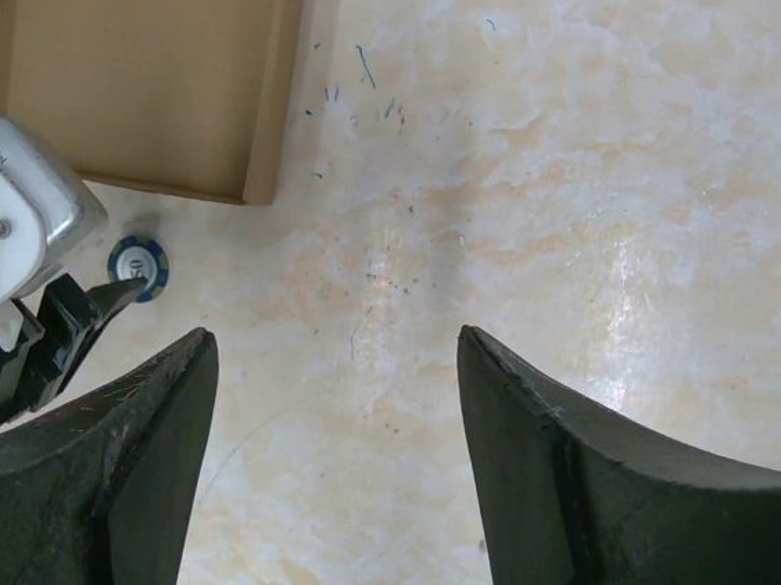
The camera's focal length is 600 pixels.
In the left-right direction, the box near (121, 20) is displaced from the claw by 13 cm left.
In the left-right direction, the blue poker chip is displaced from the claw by 12 cm left.
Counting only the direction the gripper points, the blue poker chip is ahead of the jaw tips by 15 cm.
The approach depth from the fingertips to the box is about 25 cm.
